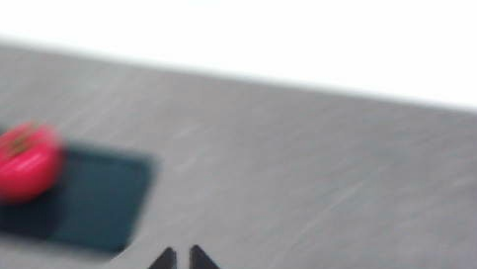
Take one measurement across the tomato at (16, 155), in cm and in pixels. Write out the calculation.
True size: about 7.6 cm
Endpoints: (3, 134), (39, 194)
Size in the image = sqrt((39 - 3)^2 + (194 - 134)^2) = 70 px
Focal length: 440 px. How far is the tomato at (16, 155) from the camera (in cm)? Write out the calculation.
Depth = focal length * true size / size in the image = 440 * 7.6 / 70 = 47.8 cm
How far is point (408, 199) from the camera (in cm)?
57.3
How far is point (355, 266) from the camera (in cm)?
47.5
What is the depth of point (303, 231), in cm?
51.0
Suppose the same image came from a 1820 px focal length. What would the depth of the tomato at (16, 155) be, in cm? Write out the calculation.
Depth = focal length * true size / size in the image = 1820 * 7.6 / 70 = 197.6 cm
